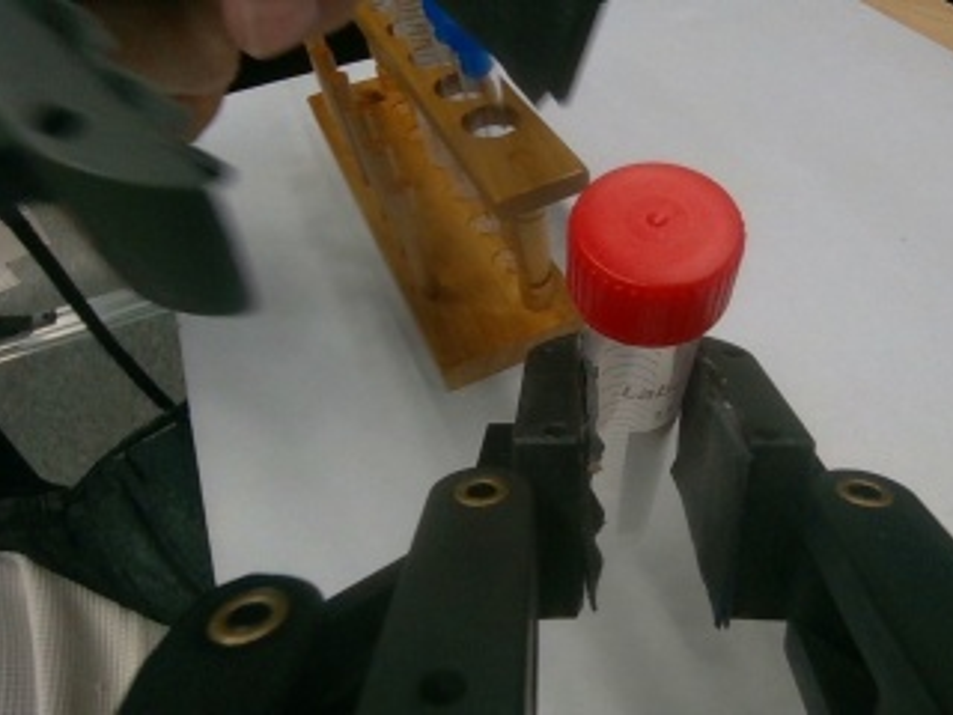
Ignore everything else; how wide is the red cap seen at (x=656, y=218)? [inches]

0.6 in.

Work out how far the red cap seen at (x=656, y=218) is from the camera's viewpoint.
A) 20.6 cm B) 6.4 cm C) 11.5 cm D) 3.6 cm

B) 6.4 cm

